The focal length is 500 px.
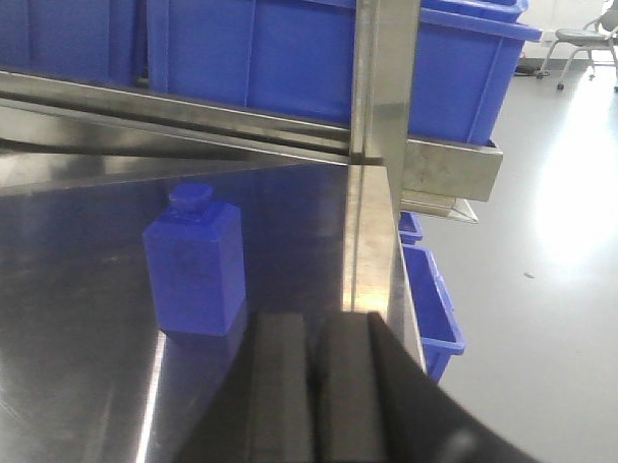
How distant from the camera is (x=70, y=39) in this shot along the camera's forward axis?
653 millimetres

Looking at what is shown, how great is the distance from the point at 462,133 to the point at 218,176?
0.310 m

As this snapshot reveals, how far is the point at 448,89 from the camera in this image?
603 millimetres

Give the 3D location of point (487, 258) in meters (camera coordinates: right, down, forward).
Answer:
(0.636, 0.098, 1.795)

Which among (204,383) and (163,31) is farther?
(163,31)

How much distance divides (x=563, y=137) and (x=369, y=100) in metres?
2.863

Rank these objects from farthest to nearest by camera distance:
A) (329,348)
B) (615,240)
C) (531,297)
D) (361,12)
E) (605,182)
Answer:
1. (605,182)
2. (615,240)
3. (531,297)
4. (361,12)
5. (329,348)

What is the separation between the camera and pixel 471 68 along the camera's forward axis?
0.589 meters

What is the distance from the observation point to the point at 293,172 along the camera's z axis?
55.5 cm

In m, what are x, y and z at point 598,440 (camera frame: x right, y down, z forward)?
(0.642, 0.463, 1.133)

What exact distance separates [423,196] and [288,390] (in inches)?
23.31

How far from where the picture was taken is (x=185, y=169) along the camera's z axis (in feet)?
1.827

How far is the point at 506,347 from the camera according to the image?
139.8cm

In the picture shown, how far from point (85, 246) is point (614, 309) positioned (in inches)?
63.23

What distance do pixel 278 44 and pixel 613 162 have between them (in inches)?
102.64

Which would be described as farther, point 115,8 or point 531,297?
point 531,297

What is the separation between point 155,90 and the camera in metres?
0.630

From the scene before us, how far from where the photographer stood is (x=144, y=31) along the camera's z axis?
2.194ft

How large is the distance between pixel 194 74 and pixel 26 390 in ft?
1.452

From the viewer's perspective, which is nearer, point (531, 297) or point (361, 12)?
point (361, 12)

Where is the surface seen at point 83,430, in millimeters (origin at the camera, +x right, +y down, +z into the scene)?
(-110, 98, 255)

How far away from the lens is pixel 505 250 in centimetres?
184.4

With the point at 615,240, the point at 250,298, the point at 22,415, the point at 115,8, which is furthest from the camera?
the point at 615,240
